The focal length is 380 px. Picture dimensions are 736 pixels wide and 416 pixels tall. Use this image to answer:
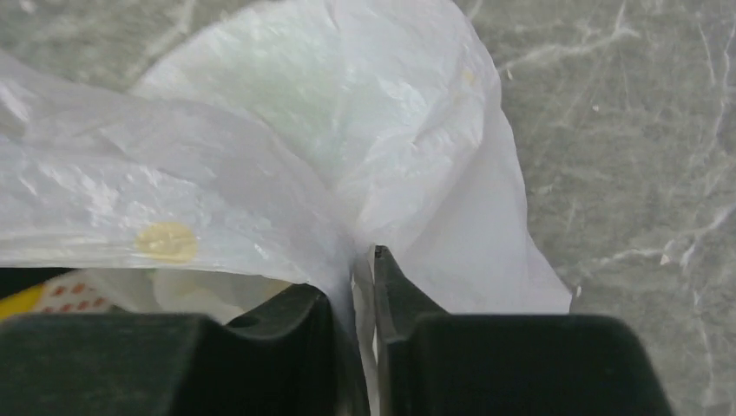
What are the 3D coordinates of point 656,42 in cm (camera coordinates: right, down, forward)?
(24.4, -14.2, 32.2)

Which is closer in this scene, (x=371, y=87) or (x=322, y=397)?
(x=322, y=397)

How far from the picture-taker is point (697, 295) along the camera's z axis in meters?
0.292

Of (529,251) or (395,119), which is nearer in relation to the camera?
(395,119)

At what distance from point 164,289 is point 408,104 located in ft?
0.681

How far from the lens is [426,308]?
8.5 cm

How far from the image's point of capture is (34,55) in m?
0.332

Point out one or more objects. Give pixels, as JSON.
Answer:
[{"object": "bag", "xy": [287, 147]}]

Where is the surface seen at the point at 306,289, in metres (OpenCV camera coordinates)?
(-0.017, 0.021, 0.097)

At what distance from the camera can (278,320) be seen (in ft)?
0.248

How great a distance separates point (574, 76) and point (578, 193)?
0.334 feet

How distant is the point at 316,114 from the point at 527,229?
18.7cm

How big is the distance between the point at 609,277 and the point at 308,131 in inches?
10.14

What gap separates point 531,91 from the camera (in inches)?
12.53

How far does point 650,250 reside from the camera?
0.298m

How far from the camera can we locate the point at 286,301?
0.291 feet

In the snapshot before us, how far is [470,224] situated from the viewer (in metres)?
0.259

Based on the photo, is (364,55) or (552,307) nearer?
(364,55)
